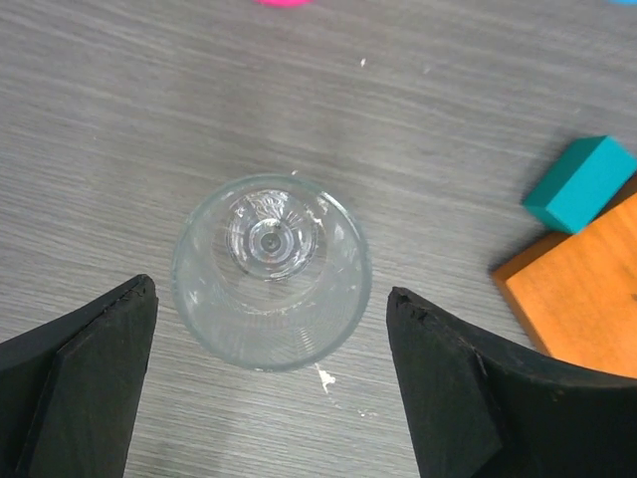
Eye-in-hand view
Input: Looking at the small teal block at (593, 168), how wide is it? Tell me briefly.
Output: I'd say 34 mm.
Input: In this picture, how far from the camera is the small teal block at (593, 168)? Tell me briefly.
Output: The camera is 228 mm from the small teal block at (593, 168).
